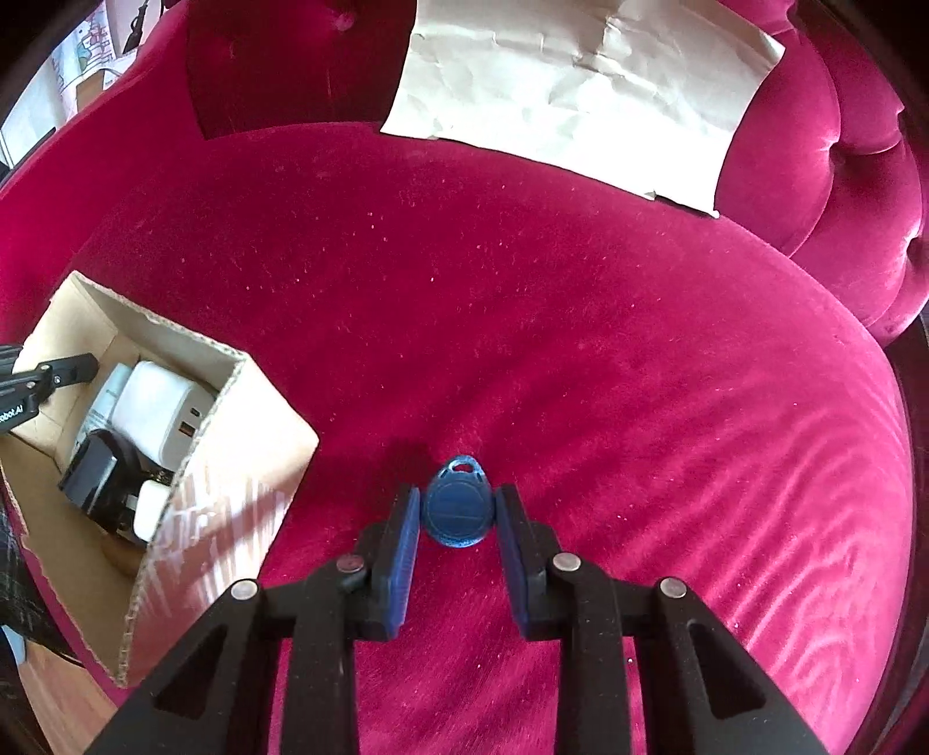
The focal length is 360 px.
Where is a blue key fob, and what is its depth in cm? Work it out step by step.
Pixel: (459, 499)
Endpoints: (433, 538), (485, 475)
Size in pixels = sqrt((485 - 433)^2 + (538 - 475)^2) = 82 px
Physical size ≈ 2.7 cm
Distance from the camera = focal length * physical size / size in pixels = 360 * 2.7 / 82 = 11.9 cm
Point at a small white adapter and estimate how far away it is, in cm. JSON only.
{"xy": [159, 412], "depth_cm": 11.6}
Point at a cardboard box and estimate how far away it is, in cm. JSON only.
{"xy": [233, 488], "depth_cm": 9.2}
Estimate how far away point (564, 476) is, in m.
0.140
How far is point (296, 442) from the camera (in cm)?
12.6
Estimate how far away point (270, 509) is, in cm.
11.8
